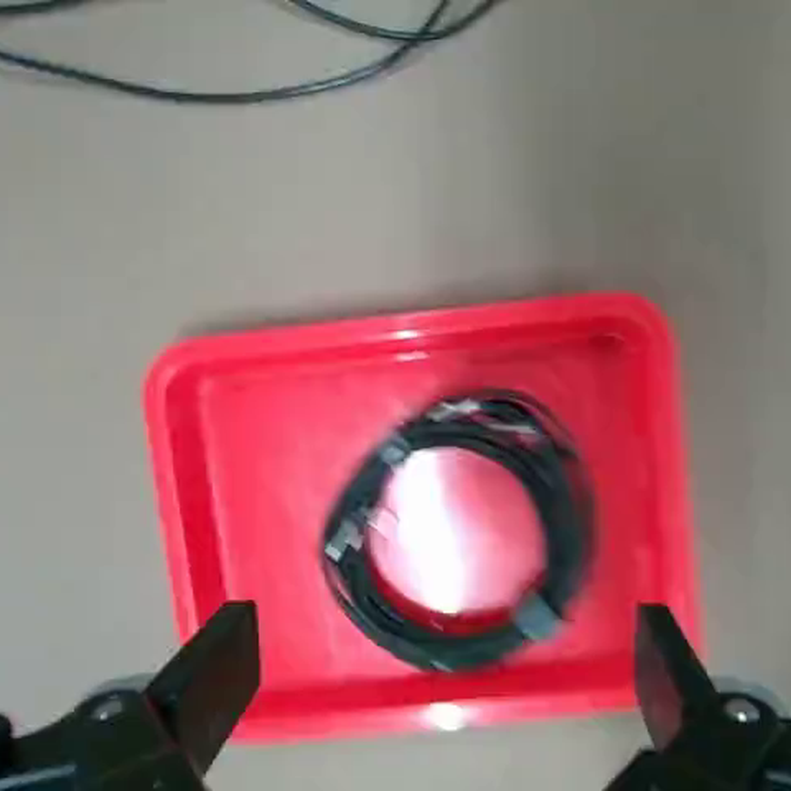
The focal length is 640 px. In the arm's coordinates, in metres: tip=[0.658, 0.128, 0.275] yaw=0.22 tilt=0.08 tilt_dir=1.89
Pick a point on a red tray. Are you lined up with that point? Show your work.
Red tray: pixel (264, 419)
Going straight down, the gripper lands at: (483, 462)
Offset right in the picture ≈ -0.145 m
Offset up in the picture ≈ 0.029 m
Picture right, in the arm's axes = (cos(yaw), sin(yaw)) = (cos(0.22), sin(0.22)) = (0.976, 0.218)
Picture up, in the arm's axes = (-sin(yaw), cos(yaw)) = (-0.218, 0.976)
Move = offset right × picture right + offset up × picture up = -0.145 × (0.976, 0.218) + 0.029 × (-0.218, 0.976) = (-0.148, -0.003) m
Target = tip + move = (0.658, 0.128) + (-0.148, -0.003) = (0.510, 0.125) m
Length of the move = √((-0.148)² + (-0.003)²) = 0.148 m
Lined up (within 0.02 m)? 0.148 ≥ 0.02, so no
